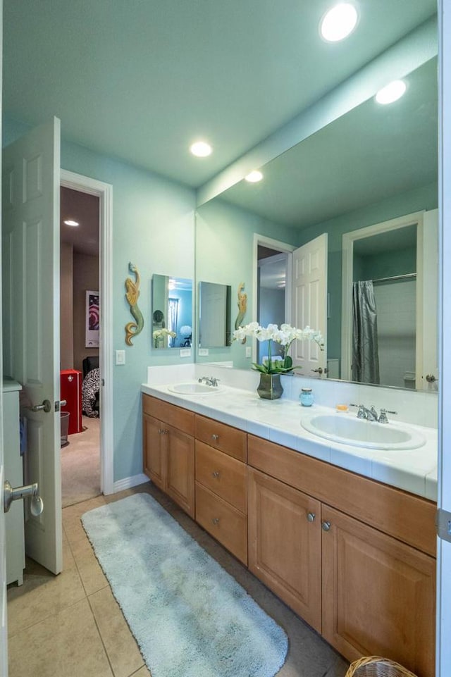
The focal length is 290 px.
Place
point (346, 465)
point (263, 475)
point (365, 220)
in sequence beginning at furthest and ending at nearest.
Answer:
point (365, 220) → point (263, 475) → point (346, 465)

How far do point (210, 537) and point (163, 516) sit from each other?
1.23 ft

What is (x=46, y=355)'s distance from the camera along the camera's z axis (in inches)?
57.2

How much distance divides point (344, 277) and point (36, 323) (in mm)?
1668

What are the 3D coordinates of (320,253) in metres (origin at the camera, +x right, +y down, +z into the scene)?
(0.58, -0.52, 1.76)

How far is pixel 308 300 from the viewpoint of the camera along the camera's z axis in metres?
1.83

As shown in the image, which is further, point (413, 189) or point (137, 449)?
point (137, 449)

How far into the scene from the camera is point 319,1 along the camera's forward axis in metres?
1.20

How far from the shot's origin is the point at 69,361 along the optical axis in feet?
14.4

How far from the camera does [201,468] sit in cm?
172

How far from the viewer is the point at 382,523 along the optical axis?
93cm

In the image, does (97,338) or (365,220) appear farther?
(97,338)

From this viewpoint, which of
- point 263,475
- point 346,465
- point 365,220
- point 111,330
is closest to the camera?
point 346,465

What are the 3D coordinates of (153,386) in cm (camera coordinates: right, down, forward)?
(-58, 39, 233)

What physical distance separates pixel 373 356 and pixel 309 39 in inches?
60.3

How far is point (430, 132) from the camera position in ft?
4.22

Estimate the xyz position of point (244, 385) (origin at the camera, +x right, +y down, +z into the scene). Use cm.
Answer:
(15, 36, 224)

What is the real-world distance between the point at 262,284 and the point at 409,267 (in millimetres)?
993

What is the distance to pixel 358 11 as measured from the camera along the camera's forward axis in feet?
3.99

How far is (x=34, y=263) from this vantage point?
149 centimetres

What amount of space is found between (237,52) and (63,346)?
4.18m

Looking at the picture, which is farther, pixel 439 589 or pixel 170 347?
pixel 170 347

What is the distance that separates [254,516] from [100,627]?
0.79m
